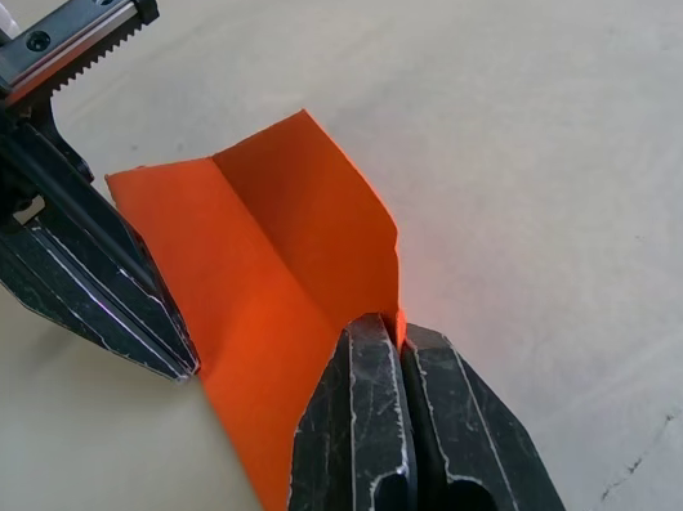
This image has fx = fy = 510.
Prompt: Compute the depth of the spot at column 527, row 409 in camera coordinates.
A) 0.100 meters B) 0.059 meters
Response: A) 0.100 meters

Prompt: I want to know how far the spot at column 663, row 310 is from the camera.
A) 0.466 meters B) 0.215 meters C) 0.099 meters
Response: C) 0.099 meters

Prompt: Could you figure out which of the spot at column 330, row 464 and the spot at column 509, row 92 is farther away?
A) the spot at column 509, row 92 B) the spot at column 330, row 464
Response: A) the spot at column 509, row 92

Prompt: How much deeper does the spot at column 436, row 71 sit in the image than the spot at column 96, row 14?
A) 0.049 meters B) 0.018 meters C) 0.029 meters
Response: C) 0.029 meters

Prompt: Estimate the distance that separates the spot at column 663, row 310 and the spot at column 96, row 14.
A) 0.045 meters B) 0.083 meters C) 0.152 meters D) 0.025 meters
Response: C) 0.152 meters

